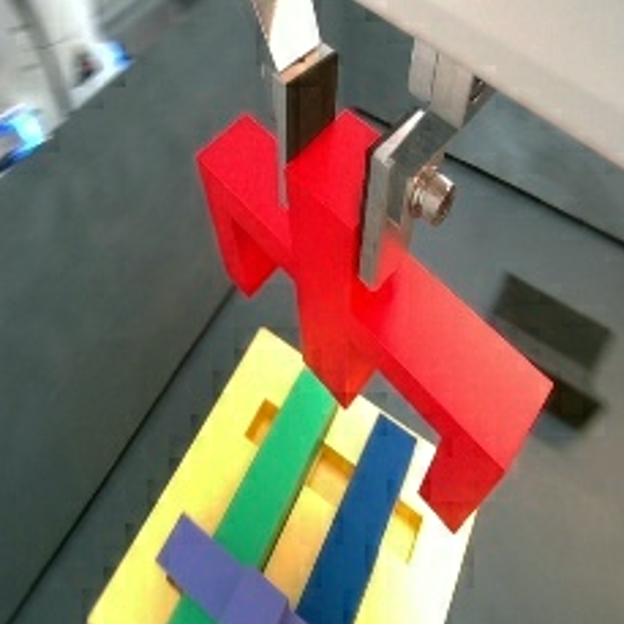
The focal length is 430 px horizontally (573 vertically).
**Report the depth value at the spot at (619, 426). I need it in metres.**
0.441

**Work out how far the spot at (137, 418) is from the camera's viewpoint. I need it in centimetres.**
43.2

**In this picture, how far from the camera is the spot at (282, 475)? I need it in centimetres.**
33.7

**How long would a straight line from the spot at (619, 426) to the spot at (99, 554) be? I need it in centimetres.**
52.3

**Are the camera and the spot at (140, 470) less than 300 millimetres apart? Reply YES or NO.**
NO

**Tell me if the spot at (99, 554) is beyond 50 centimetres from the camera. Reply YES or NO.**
NO

